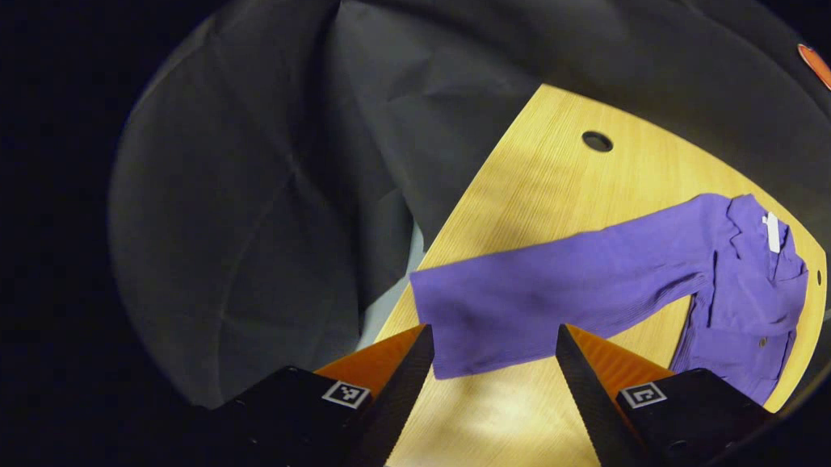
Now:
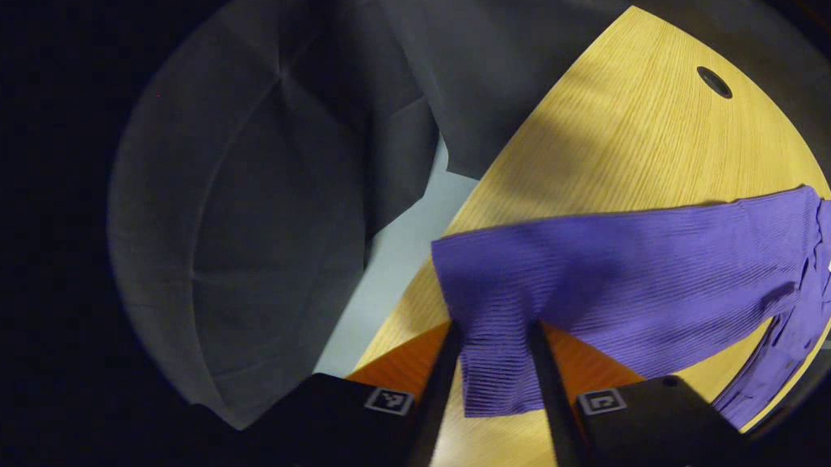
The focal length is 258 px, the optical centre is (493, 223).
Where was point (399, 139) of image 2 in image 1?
[380, 225]
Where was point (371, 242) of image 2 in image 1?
[363, 314]
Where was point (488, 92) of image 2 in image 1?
[445, 184]
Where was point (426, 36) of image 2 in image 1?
[394, 143]
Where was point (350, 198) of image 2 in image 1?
[345, 273]
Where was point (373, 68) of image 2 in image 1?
[357, 168]
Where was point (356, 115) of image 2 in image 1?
[346, 207]
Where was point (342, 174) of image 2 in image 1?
[338, 254]
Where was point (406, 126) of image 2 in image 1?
[385, 215]
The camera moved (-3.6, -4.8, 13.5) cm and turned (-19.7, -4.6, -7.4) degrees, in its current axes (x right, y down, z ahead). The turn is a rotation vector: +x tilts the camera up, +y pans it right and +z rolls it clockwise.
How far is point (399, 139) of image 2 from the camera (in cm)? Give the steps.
Match in image 1: (380, 225)
Lens distortion: too large to triangulate
Depth by eye ≈ 56.6 cm
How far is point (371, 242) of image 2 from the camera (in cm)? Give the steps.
Match in image 1: (363, 314)
Lens distortion: too large to triangulate
Depth by eye ≈ 78.9 cm
